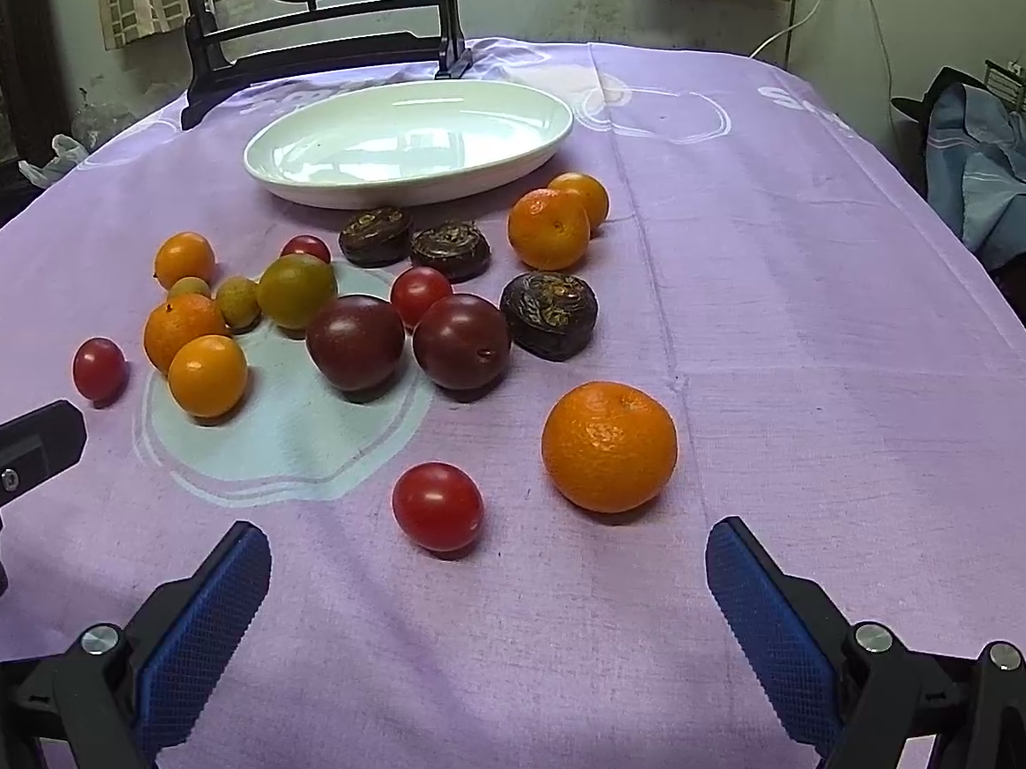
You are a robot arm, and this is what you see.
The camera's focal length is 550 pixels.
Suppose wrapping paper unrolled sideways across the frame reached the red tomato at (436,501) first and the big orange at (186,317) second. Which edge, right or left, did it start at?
right
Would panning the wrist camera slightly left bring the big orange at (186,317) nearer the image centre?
yes
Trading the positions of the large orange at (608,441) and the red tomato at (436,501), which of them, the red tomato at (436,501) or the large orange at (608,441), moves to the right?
the red tomato
